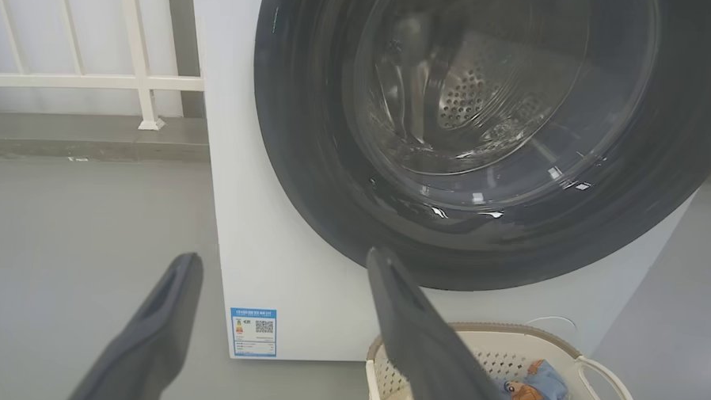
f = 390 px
**How far away does pixel (279, 281) sit from the point where this was shot?
(A) 0.51 metres (B) 0.31 metres**
A

**For the log: distance between pixel (138, 0) and pixel (50, 89)?
(A) 0.42 metres (B) 0.61 metres**
A

**Tell me how far it is between pixel (695, 376) and pixel (279, 281).
(A) 0.74 metres (B) 0.29 metres (C) 0.47 metres**
A

